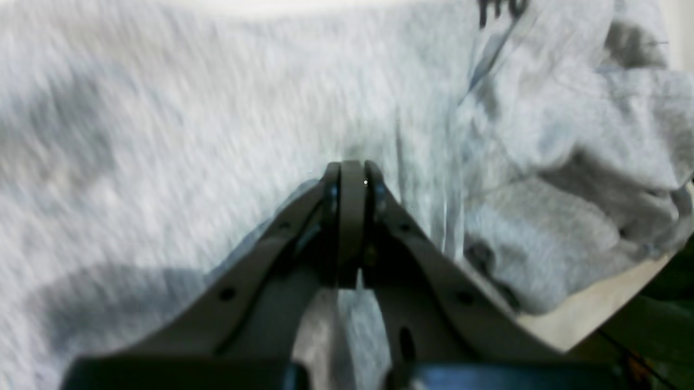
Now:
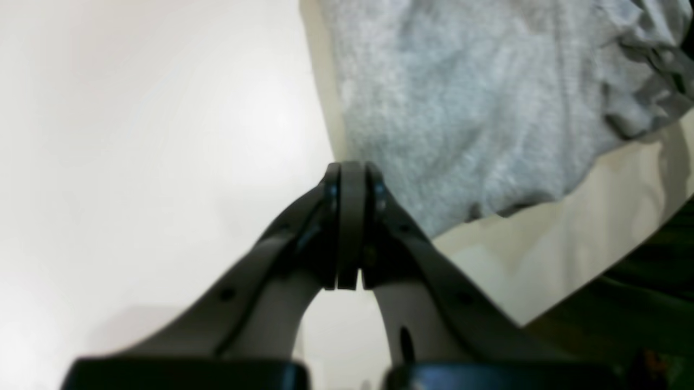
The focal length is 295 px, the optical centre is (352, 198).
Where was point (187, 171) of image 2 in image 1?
[208, 206]
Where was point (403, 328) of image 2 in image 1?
on the gripper
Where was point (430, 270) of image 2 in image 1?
on the gripper
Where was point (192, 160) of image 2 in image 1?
[213, 192]
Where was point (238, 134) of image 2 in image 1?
[267, 160]
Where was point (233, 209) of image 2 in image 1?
hidden
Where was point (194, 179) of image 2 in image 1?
[216, 214]
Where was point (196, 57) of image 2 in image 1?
[220, 67]
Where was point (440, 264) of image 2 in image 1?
on the gripper
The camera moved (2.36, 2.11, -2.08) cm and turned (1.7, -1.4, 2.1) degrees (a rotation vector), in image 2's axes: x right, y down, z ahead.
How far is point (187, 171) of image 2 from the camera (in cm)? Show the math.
Same point in image 1: (208, 206)
Lens distortion: small
Without the rotation = (208, 206) rotated by (-1.7, 1.4, -2.1) degrees = (217, 220)
Parallax in y = 220 - 171 = 49 px
Pixels from centre = 220 - 198 = 22 px
Depth = (focal length * move down - pixels from centre * move ahead) / parallax = (295 * 2.11 - 22 * (-2.08)) / 49 = (622.45 - (-45.76)) / 49 = 668.21 / 49 = 13.6 cm
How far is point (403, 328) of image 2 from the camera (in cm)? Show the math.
Same point in image 1: it moves with the camera, so can't triangulate
Estimated depth: about 8.1 cm
